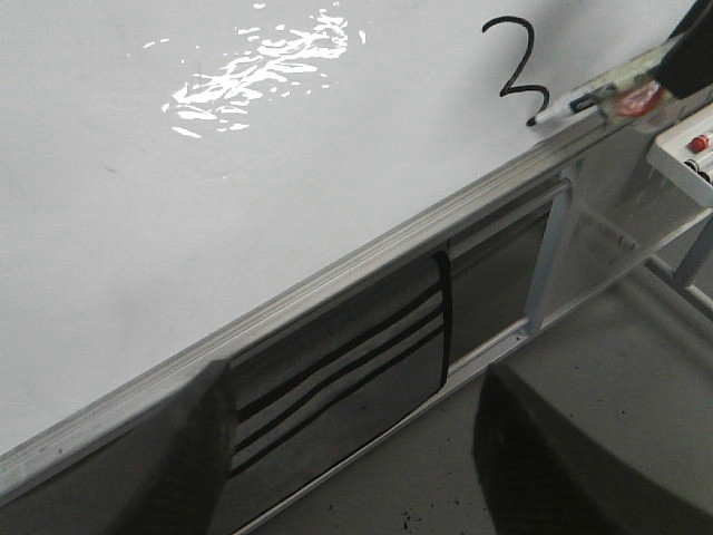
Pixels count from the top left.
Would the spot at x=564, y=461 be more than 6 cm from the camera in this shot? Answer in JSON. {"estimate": true}
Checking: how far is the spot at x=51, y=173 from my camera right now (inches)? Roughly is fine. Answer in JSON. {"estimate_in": 10}
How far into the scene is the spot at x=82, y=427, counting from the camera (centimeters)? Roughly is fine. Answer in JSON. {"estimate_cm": 29}
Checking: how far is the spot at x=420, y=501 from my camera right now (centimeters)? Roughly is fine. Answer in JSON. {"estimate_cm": 102}
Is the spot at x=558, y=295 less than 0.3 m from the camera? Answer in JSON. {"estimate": false}
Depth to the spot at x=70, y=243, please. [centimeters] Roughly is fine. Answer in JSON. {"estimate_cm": 27}
